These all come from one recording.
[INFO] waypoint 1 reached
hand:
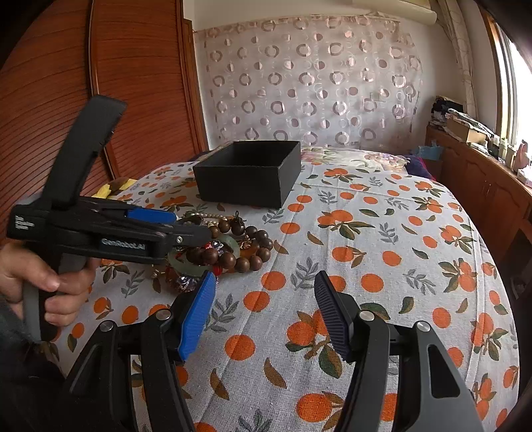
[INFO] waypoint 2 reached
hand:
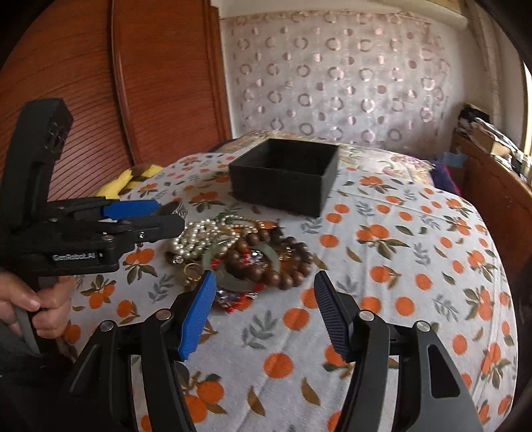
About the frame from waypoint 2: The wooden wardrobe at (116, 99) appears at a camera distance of 60 cm.
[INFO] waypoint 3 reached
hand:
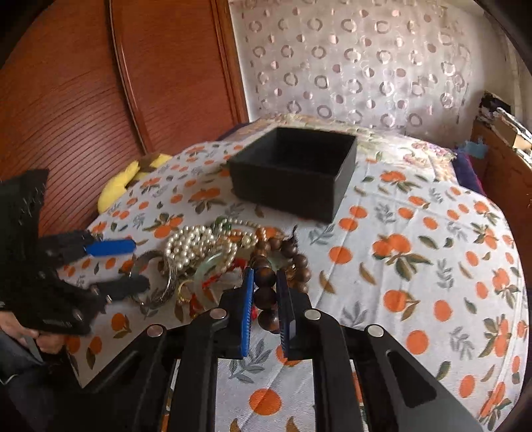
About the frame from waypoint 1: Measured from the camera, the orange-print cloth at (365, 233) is 21 cm away.
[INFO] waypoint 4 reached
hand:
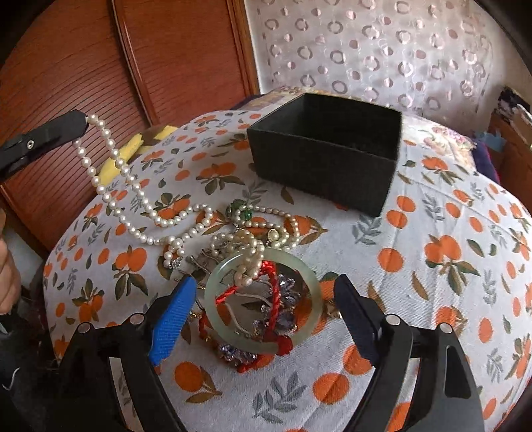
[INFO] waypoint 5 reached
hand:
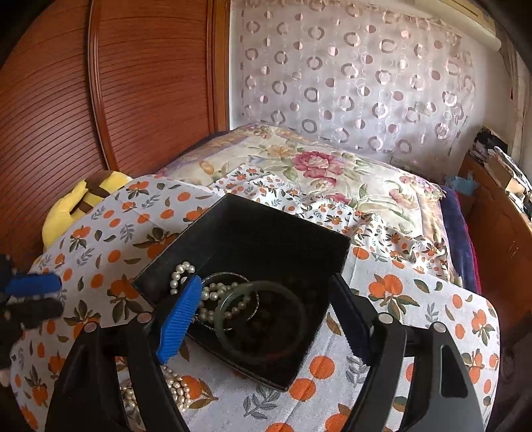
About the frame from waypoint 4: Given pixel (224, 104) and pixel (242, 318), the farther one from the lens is pixel (224, 104).
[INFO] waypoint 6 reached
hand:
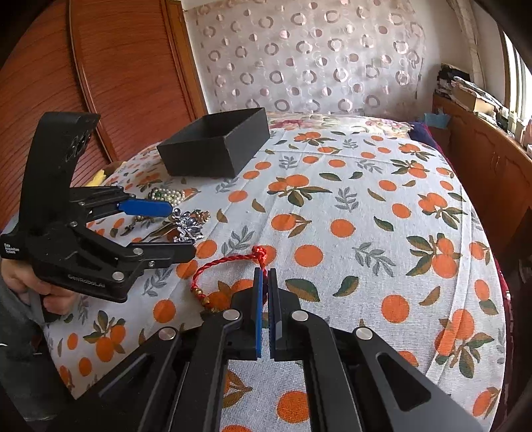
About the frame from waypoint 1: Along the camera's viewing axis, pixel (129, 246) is 10 cm out.
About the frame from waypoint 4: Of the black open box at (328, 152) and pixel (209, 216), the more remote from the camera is pixel (209, 216).
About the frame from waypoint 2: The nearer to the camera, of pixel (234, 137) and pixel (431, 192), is pixel (431, 192).
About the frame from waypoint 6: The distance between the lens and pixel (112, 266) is 9 cm.
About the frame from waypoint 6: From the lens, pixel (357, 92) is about 152 cm away.
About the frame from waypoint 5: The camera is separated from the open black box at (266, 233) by 19 cm.
